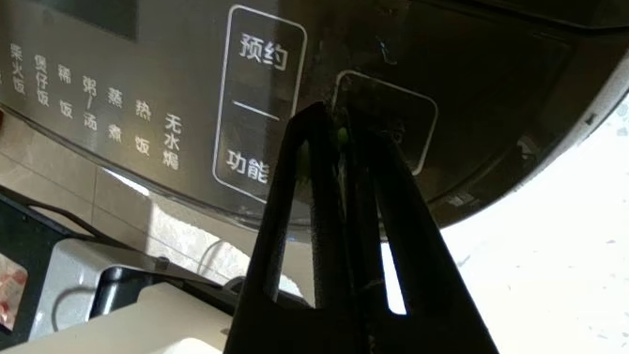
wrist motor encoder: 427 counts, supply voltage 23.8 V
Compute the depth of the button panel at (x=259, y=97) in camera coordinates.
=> approximately 0.136 m
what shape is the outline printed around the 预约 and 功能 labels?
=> Rounded rectangle
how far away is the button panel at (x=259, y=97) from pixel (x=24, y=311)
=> approximately 0.422 m
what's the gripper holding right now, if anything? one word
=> Nothing
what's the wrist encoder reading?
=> 427 counts
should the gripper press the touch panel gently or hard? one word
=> Gently
